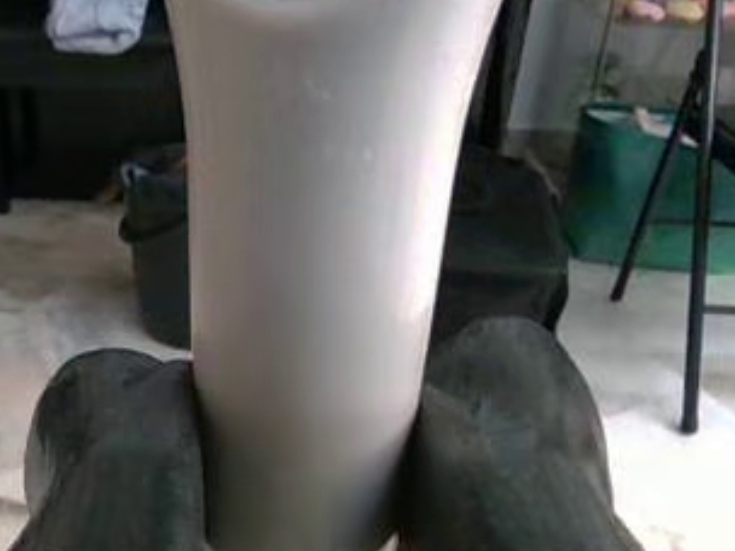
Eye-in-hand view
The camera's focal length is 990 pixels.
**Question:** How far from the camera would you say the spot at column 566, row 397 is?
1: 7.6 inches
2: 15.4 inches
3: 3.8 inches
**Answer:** 3

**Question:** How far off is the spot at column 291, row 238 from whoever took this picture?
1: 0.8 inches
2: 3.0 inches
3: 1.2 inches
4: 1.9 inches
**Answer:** 2

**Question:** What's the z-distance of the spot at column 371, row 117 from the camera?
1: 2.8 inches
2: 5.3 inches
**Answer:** 1

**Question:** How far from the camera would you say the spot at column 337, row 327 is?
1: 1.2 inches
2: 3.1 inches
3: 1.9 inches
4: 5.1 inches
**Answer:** 2

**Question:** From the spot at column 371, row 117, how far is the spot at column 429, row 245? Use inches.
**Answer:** 0.6 inches

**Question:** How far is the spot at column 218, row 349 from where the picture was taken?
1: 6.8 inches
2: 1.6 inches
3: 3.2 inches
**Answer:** 3

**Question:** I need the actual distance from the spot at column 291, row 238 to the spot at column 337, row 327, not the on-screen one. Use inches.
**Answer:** 0.3 inches

